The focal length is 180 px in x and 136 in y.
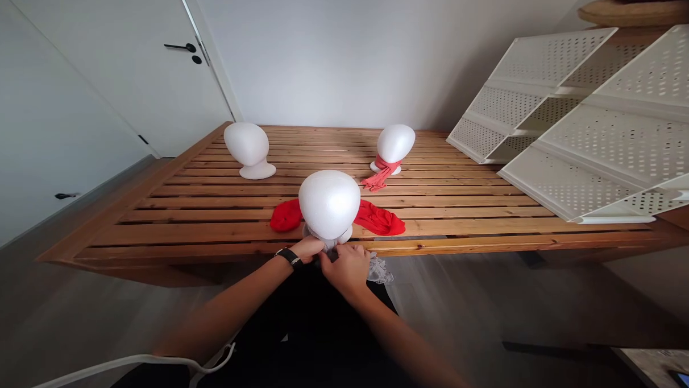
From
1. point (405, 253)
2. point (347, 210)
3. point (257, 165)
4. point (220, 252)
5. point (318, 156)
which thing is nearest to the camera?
point (347, 210)

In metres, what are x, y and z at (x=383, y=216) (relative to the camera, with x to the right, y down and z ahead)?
(0.137, 0.107, 0.632)

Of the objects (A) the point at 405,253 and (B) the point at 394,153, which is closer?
(A) the point at 405,253

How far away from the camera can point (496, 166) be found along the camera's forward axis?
1.107 meters

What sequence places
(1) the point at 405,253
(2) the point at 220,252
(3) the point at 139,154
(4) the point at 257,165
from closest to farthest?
(2) the point at 220,252 < (1) the point at 405,253 < (4) the point at 257,165 < (3) the point at 139,154

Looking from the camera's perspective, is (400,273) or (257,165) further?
(400,273)

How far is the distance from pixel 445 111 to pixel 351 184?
5.488 feet

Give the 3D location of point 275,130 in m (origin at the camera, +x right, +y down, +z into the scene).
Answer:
(-0.476, -0.577, 1.181)

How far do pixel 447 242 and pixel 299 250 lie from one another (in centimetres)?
48.0

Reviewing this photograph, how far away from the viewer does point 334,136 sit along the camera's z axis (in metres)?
1.216

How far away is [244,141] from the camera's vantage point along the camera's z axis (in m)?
0.651

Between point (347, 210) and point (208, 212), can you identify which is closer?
point (347, 210)

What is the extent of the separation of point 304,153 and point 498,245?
3.280ft

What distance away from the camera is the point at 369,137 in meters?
1.279

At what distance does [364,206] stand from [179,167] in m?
0.921

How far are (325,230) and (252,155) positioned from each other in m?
0.510

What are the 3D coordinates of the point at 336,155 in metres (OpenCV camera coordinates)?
(-0.048, -0.302, 1.022)

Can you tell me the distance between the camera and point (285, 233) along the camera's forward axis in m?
0.574

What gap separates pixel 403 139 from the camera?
755mm

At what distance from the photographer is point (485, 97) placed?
1.014 meters

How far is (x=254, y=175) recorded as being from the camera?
0.773m

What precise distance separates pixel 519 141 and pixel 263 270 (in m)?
1.722

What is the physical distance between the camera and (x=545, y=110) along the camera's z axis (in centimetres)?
100.9
